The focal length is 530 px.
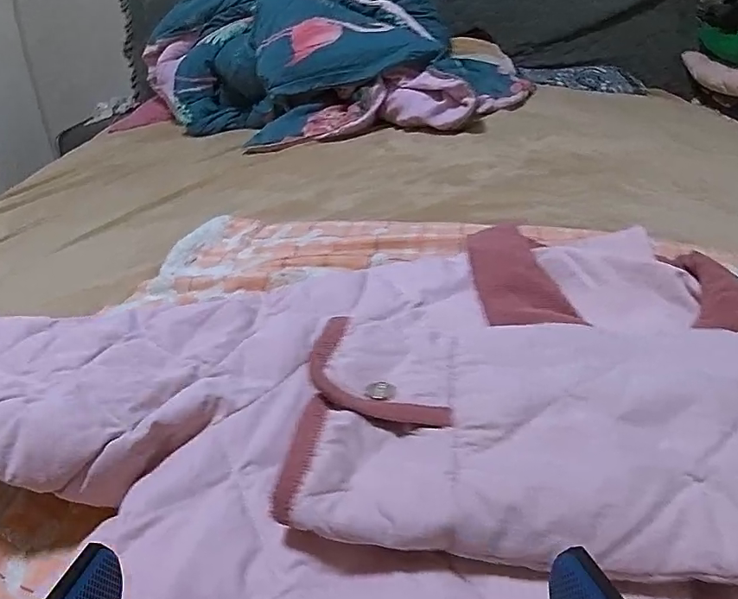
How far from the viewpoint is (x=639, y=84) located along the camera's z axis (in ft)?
4.865

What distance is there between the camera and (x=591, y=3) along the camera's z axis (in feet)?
4.923

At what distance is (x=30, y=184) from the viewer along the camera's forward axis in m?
1.117

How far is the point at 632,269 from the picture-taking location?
0.389 metres

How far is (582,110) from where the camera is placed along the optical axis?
1150 mm

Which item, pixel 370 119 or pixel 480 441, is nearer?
pixel 480 441

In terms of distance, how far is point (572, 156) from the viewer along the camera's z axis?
80.2cm

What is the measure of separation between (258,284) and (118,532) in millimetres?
274

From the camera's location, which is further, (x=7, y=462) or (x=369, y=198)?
(x=369, y=198)

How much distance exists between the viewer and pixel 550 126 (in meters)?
0.991

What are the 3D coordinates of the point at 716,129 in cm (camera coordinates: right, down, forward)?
(87.3, -47.6, 108.7)

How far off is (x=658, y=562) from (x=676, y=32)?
1933 millimetres

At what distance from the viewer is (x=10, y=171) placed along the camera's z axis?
213.0cm

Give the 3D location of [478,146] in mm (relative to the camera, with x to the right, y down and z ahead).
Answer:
(183, -263, 857)

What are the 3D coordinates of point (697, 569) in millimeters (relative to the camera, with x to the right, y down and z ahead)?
(133, 98, 159)

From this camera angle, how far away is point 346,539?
195 millimetres

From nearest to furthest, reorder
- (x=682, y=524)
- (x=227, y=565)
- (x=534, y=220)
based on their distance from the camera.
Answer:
(x=682, y=524)
(x=227, y=565)
(x=534, y=220)

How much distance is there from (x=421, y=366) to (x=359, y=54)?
861 mm

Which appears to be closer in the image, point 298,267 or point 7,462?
point 7,462

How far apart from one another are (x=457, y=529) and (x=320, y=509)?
0.181 feet

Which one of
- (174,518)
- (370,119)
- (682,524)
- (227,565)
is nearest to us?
(682,524)

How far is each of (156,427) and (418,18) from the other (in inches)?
49.99

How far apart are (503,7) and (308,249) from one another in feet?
5.020
